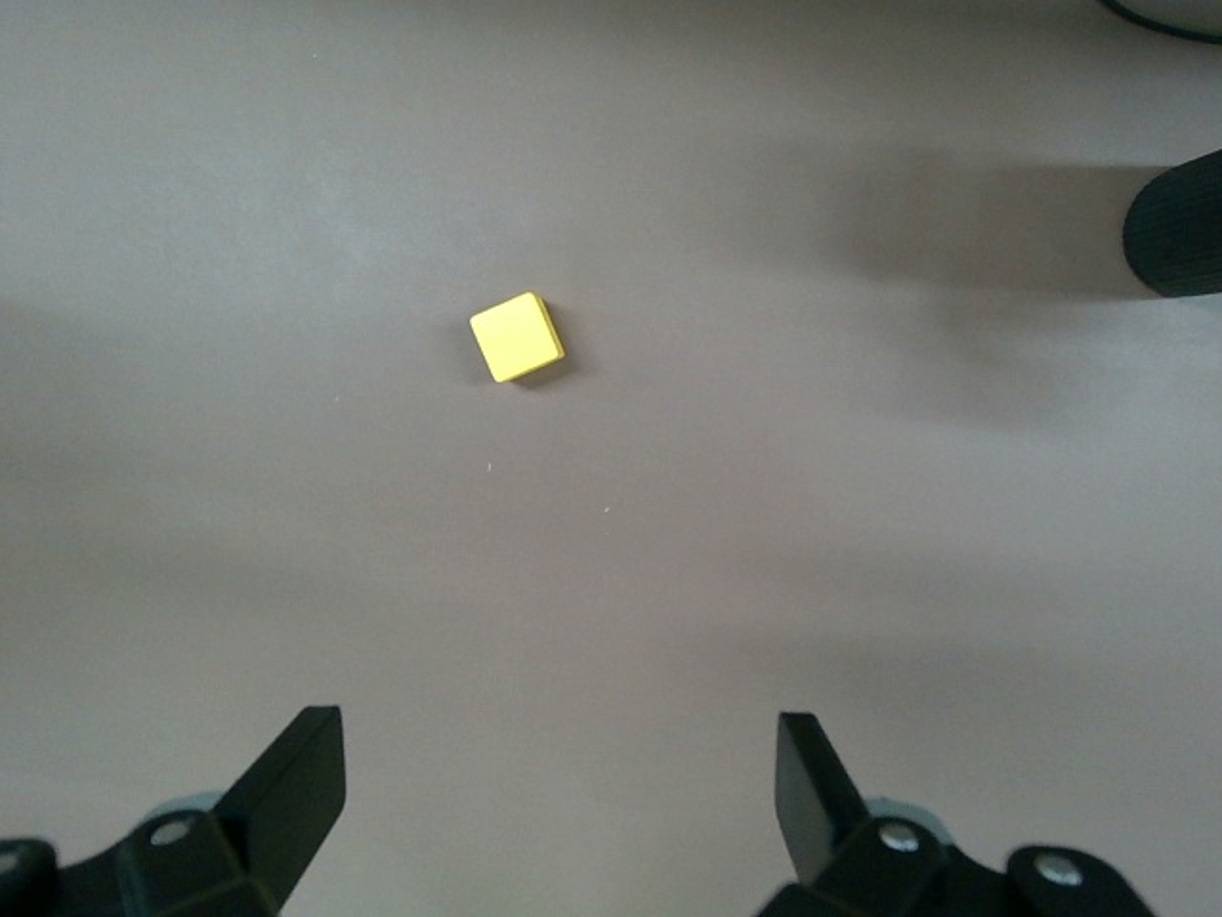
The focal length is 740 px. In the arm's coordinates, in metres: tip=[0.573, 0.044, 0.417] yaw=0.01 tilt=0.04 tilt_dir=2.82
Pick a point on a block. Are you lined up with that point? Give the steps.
Block: at (520, 342)
Where the gripper would land: (615, 482)
Gap right in the image: about -0.064 m
Gap up in the image: about 0.106 m
Image right, in the arm's axes = (cos(yaw), sin(yaw)) = (cos(0.01), sin(0.01)) = (1.000, 0.010)
Image up, in the arm's axes = (-sin(yaw), cos(yaw)) = (-0.010, 1.000)
Move = gap right * image right + gap up * image up = -0.064 * (1.000, 0.010) + 0.106 * (-0.010, 1.000) = (-0.065, 0.105) m
Target = tip + move = (0.573, 0.044) + (-0.065, 0.105) = (0.508, 0.149) m
Distance to move = sqrt((-0.065)^2 + 0.105^2) = 0.123 m
Lined up (within 0.02 m)? 0.123 >= 0.02, so no
